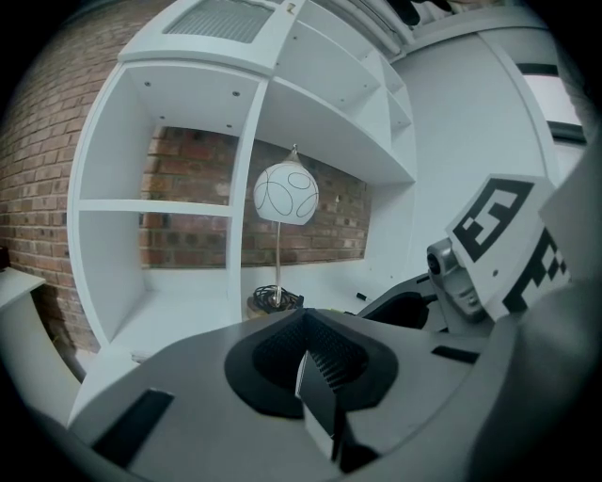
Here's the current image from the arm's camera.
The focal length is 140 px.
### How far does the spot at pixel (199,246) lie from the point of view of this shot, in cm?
~41.3cm.

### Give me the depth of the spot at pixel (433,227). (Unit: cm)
~48.2cm.

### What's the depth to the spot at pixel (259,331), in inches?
~2.6in.

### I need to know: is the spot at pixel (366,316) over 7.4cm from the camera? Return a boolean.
True

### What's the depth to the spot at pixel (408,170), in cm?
~47.1cm.

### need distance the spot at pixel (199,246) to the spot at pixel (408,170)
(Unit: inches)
~32.9in.

